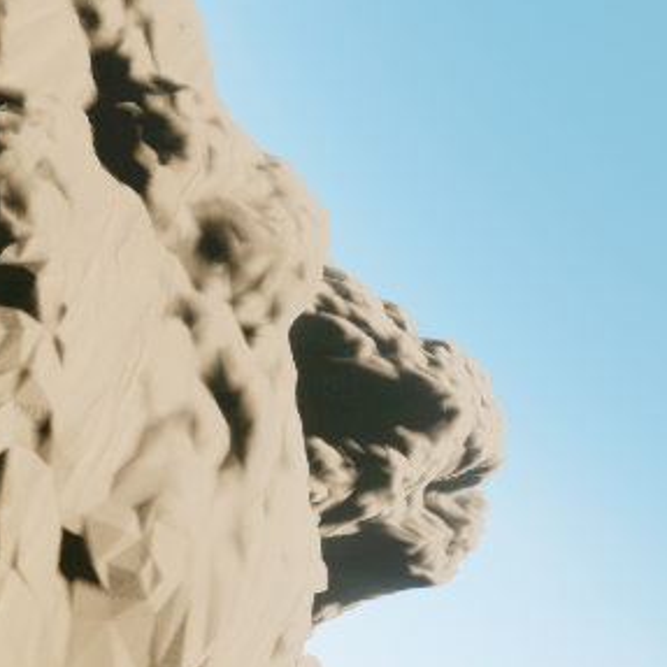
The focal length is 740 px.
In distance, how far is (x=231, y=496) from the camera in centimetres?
2381

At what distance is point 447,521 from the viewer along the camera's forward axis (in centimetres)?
5721

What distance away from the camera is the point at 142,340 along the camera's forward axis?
935 inches

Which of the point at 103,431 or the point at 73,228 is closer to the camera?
the point at 103,431

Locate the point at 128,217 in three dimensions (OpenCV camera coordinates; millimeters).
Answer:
(-7498, -4323, 27019)

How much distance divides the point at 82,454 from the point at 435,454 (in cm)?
3123

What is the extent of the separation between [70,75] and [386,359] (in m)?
25.5

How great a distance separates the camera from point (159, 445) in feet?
74.4

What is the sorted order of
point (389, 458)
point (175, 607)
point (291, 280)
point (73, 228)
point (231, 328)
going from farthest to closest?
point (389, 458) > point (291, 280) > point (231, 328) > point (73, 228) > point (175, 607)

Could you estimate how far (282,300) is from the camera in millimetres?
32005

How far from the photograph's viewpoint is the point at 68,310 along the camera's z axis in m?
20.3

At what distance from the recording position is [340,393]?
146 ft

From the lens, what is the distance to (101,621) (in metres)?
19.0

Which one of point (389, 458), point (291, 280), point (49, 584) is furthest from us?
point (389, 458)

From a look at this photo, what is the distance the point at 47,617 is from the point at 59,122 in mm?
15937

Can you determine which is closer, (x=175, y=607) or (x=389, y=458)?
(x=175, y=607)

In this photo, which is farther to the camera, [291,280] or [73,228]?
[291,280]

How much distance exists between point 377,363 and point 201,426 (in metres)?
22.5

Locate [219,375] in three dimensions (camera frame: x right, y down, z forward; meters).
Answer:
(-4.06, 1.39, 26.56)

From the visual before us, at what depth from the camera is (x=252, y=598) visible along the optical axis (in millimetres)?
23517

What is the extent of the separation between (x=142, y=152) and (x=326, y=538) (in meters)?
29.4

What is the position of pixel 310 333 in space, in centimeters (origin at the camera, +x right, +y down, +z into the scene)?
(-143, -14, 4453)

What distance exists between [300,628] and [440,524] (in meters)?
28.7
